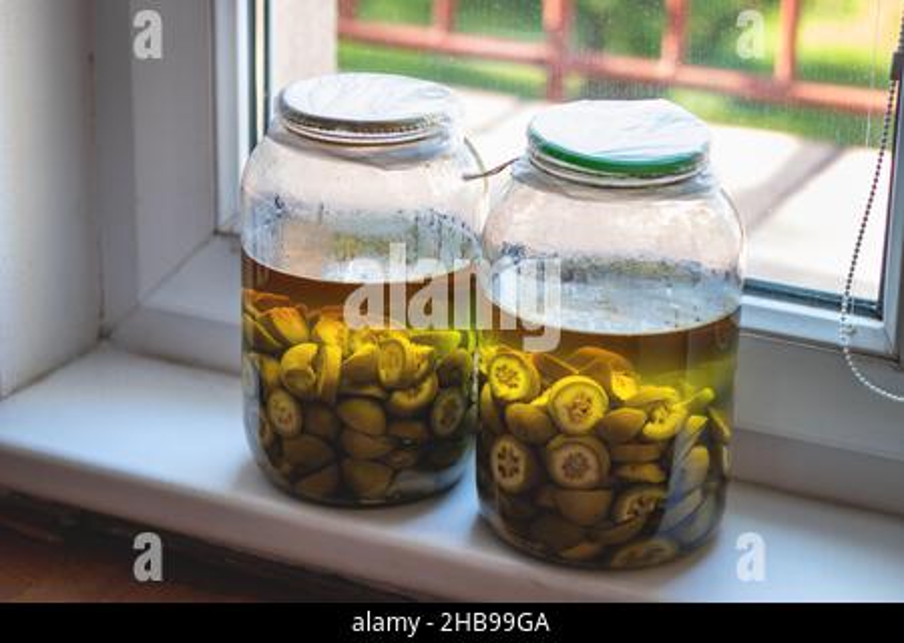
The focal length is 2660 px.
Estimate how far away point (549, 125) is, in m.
1.493
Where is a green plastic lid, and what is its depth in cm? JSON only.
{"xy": [619, 139], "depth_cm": 147.5}
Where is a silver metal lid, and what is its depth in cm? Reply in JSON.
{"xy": [368, 109], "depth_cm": 152.9}
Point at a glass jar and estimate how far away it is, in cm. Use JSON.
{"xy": [609, 338], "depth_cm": 147.8}
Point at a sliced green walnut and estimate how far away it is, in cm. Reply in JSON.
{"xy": [577, 463], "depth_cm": 148.2}
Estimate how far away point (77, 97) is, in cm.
169.7
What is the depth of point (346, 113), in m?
1.520
